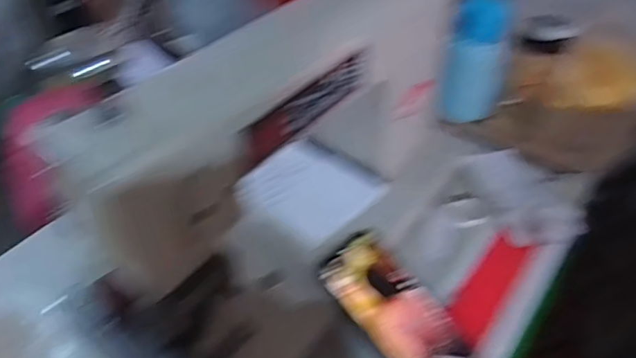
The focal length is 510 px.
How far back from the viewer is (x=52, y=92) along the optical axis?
1.432m

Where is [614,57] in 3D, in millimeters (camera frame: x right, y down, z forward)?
(440, -181, 788)

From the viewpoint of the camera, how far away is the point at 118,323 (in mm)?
486

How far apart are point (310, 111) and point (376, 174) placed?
0.224 m

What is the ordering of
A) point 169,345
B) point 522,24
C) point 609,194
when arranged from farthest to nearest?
point 609,194, point 522,24, point 169,345

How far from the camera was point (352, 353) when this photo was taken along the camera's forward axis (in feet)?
1.780

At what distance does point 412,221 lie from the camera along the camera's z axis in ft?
2.186

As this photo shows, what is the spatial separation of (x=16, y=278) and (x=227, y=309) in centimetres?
27.9

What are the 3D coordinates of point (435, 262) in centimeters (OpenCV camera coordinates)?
(14.4, 10.3, 64.4)

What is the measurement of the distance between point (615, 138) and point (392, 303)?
61.5 centimetres

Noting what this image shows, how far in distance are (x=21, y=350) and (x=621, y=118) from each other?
0.935 meters

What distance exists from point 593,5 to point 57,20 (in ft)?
5.102

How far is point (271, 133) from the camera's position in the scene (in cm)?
40.3

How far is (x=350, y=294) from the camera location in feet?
1.683

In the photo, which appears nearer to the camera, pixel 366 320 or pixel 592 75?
pixel 366 320

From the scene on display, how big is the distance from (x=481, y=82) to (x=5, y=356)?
0.663m

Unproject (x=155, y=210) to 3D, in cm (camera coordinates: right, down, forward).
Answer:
(-11.4, 2.2, 34.6)

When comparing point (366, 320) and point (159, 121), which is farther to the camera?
point (366, 320)

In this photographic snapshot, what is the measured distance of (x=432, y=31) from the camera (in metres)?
0.629

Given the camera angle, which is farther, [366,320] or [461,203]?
[461,203]

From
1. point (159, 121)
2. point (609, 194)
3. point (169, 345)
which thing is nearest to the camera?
point (159, 121)

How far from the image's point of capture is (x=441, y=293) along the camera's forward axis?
0.626 meters

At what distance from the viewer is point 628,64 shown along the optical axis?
0.799 m
